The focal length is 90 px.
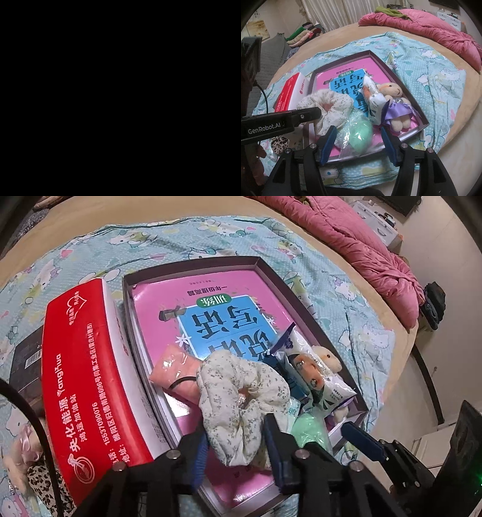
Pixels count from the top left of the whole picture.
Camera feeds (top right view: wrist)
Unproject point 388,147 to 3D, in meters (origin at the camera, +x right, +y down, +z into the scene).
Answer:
(0.029, 0.045, 0.084)

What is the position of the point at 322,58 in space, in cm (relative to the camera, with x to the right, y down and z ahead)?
(-20.9, -25.2, 44.9)

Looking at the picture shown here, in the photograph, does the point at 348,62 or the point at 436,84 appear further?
the point at 348,62

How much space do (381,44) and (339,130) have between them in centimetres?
43.0

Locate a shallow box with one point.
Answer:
(385, 67)

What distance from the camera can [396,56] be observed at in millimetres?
275

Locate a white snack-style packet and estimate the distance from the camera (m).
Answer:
[373,98], 0.137 m

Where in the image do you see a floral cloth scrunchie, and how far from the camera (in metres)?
(331, 108), 0.157 metres

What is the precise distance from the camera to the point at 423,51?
26.7 centimetres

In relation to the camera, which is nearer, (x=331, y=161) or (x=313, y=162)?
(x=313, y=162)

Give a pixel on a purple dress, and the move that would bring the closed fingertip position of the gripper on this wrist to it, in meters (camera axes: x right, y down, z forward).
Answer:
[393,105], offset (0.054, -0.032, 0.016)

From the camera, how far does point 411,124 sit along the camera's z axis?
0.15 metres

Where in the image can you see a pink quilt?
(429,30)

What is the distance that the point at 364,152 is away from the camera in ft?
0.40

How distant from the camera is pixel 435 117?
14.3 centimetres

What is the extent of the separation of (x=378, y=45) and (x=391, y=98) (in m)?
0.36

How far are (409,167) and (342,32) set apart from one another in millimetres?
1131

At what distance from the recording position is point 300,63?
0.52m

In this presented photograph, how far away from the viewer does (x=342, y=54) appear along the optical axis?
0.40 m

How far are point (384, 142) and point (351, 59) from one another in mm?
301

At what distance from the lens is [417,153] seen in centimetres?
6.4

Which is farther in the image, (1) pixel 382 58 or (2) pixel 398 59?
(1) pixel 382 58

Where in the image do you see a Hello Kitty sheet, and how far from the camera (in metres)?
(429, 75), 0.199 metres
